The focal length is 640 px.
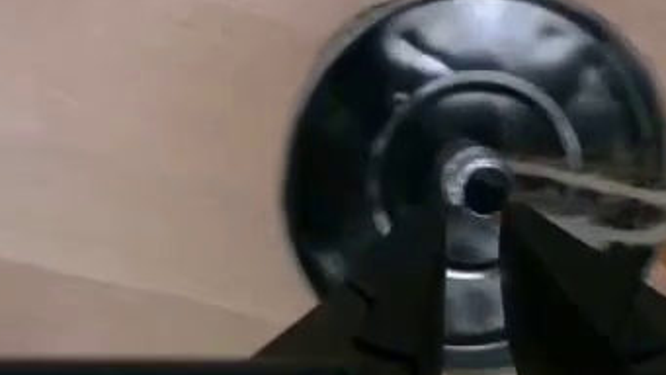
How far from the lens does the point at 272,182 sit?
0.669ft

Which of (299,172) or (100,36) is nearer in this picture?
(299,172)

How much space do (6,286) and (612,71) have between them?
0.19 m

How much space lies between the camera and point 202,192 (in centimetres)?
20.5

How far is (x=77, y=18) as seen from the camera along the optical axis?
0.630ft

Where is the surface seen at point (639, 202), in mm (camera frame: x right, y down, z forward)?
(59, 3, 115)

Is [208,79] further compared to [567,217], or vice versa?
[208,79]

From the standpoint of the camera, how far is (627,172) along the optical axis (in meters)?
0.12

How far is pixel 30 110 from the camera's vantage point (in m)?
0.20

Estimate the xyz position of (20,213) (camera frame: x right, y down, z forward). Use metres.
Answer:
(-0.093, 0.007, 0.207)

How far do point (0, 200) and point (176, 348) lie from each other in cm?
7.0

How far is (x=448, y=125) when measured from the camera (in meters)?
0.12

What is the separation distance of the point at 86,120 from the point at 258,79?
5.2 cm

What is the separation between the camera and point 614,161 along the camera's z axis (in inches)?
4.55

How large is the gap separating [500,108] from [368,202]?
0.099ft

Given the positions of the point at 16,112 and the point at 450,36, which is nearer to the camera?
the point at 450,36

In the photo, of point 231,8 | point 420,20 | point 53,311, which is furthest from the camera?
point 53,311

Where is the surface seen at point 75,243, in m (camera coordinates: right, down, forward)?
(-0.078, 0.016, 0.210)

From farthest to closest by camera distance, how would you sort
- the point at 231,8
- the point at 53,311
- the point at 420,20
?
the point at 53,311 > the point at 231,8 > the point at 420,20

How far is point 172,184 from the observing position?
204 mm

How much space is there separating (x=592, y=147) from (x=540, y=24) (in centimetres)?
2.6

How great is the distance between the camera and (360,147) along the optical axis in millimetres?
117

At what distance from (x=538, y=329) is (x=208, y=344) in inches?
6.06
